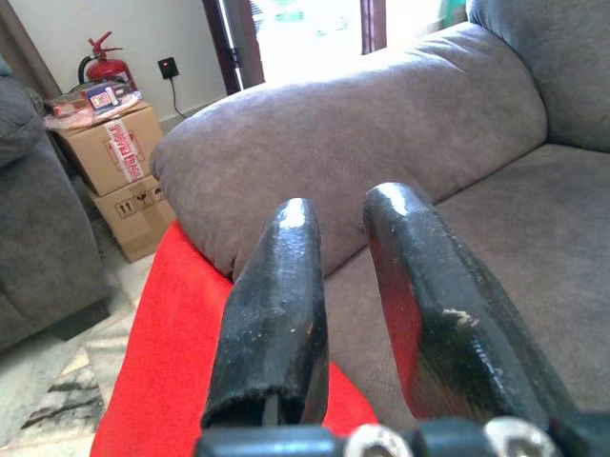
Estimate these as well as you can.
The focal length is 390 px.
[request] Please tell me whether the spot at column 269, row 288 or the spot at column 380, row 100 is farther from the camera. Reply in plain English.
[reply] I think the spot at column 380, row 100.
[request] Determine whether the spot at column 95, row 253 is positioned farther from the camera than the spot at column 147, row 117. Yes or no?
[reply] No
[request] Which of the two, the spot at column 457, row 70 or the spot at column 334, row 147, is further from the camera? Reply in plain English.
[reply] The more distant is the spot at column 457, row 70.
[request] What's the depth to the spot at column 492, row 108? Reply in plain English.
[reply] 536 millimeters or so.
[request] distance the spot at column 95, row 253 and the spot at column 269, row 288
Reply in plain English.
[reply] About 984 millimeters apart.
[request] How far is the spot at column 457, row 70 to the spot at column 147, row 117? Reply in plain English.
[reply] That's roughly 827 millimeters.
